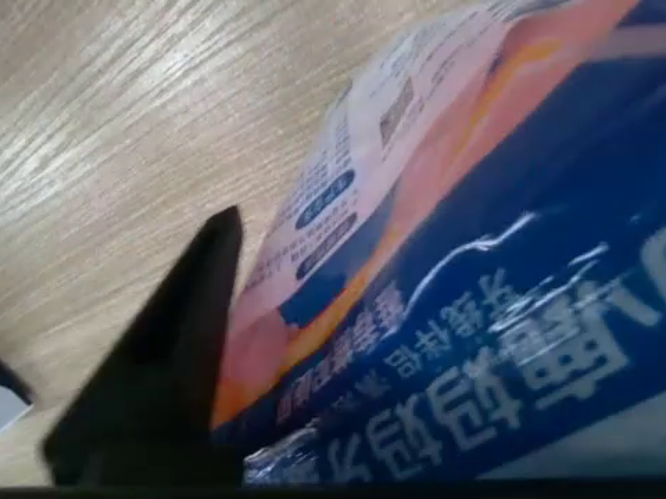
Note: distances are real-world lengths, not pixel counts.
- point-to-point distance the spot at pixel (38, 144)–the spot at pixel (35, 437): 9.7 in.
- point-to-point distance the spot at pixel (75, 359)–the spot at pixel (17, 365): 2.1 in.
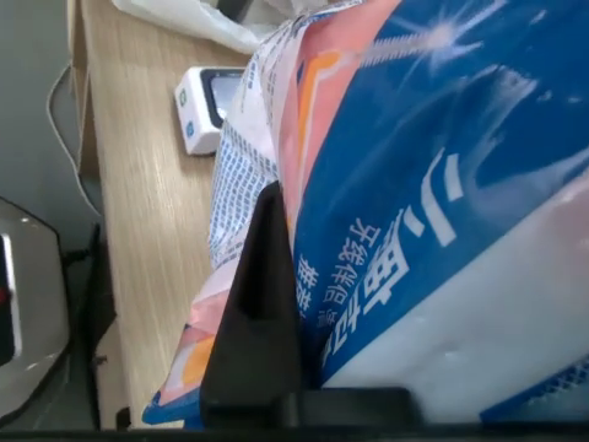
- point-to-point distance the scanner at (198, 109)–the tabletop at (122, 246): 6.9 in.
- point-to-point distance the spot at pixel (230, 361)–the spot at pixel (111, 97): 18.8 in.
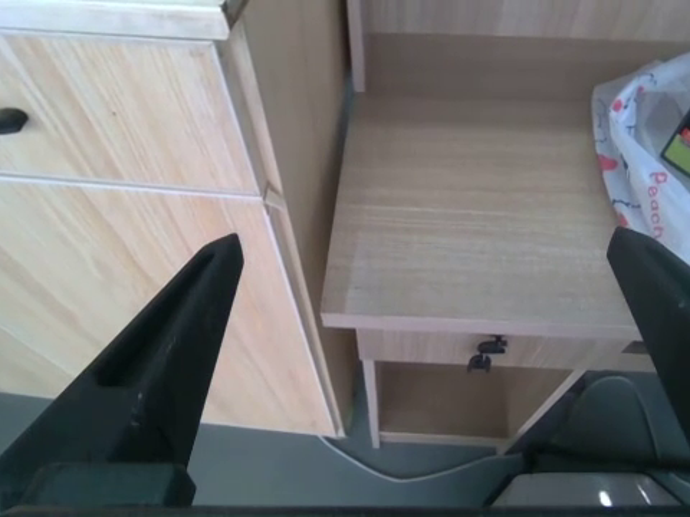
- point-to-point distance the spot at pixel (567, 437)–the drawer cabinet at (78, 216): 40.9 in.
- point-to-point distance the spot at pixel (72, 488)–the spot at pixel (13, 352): 37.2 in.
